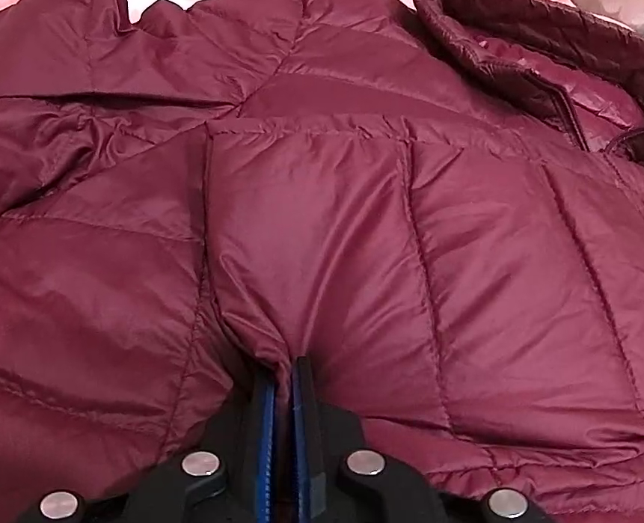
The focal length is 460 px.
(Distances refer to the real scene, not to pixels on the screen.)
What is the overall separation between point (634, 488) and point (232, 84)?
0.703 feet

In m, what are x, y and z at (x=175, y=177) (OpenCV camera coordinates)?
(-0.048, -0.028, 0.146)

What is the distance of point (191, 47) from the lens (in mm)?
196

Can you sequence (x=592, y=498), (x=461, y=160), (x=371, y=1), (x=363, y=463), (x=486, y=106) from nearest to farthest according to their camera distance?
1. (x=363, y=463)
2. (x=592, y=498)
3. (x=461, y=160)
4. (x=486, y=106)
5. (x=371, y=1)

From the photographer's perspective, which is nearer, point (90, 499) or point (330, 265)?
point (90, 499)

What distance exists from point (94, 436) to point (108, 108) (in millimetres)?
121

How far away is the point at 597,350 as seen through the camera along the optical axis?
12.8cm

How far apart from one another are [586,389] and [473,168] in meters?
0.090

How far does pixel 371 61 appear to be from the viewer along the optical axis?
21.8 centimetres

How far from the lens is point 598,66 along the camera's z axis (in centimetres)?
27.5

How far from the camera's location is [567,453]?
109 millimetres

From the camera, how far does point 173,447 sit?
0.095 metres

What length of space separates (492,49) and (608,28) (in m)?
0.096

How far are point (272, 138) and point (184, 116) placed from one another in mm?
38

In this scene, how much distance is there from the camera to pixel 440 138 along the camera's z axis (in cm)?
18.0

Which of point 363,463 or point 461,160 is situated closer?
point 363,463

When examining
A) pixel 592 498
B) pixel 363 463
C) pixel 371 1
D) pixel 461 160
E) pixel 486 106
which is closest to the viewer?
pixel 363 463

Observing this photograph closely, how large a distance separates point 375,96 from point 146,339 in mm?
143

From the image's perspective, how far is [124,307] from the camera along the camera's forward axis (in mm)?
113

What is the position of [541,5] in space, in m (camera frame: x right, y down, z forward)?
(0.152, -0.169, 0.249)

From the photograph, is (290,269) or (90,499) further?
(290,269)

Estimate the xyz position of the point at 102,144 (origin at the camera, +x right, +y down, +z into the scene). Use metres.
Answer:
(-0.077, -0.041, 0.146)

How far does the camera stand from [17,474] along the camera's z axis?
0.261ft
